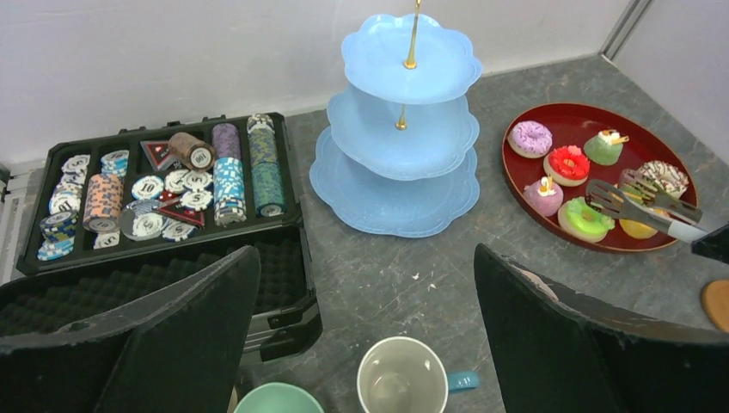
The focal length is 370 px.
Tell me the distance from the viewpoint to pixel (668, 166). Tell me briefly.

The depth is 581 millimetres.

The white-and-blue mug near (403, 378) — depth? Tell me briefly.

Somewhere near 414 millimetres.

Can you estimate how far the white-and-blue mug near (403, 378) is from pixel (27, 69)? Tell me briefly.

Roughly 625 millimetres.

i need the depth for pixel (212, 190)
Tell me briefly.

I'd say 496 millimetres.

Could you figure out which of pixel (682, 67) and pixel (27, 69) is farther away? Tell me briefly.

The more distant is pixel (682, 67).

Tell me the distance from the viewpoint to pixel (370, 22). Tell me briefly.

That's 428 millimetres.

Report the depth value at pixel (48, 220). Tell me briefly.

457 millimetres, roughly.

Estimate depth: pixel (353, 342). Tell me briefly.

It's 447 millimetres away.

